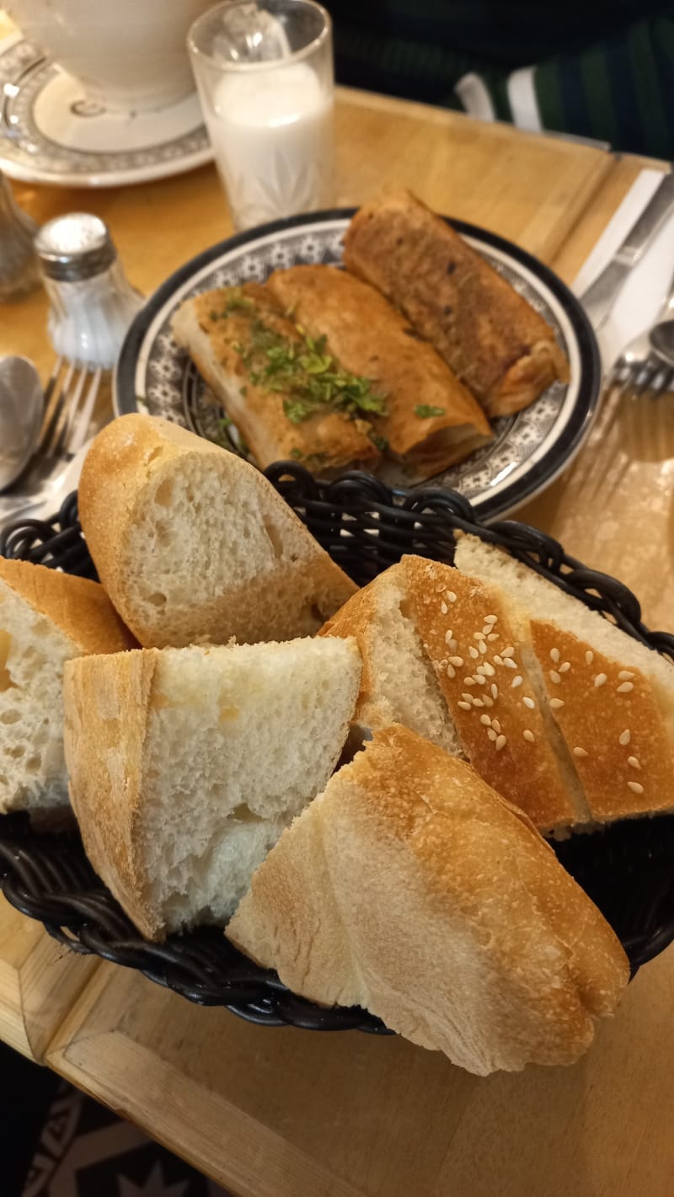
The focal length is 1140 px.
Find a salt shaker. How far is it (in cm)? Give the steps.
Pixel: (85, 290)
Opposite edges: (70, 213), (104, 369)
Size in the image = √((104 - 70)² + (369 - 213)²) = 160 px
Physical size ≈ 7.2 cm
Depth = focal length × physical size / size in the image = 1140 × 7.2 / 160 = 51.3 cm
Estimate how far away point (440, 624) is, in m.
0.362
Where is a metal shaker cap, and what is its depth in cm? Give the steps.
Pixel: (74, 247)
Opposite edges: (36, 252), (111, 242)
Size in the image = √((111 - 36)² + (252 - 242)²) = 76 px
Physical size ≈ 3.4 cm
Depth = focal length × physical size / size in the image = 1140 × 3.4 / 76 = 51.0 cm
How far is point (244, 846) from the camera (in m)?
0.344
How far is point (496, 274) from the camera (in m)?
0.513
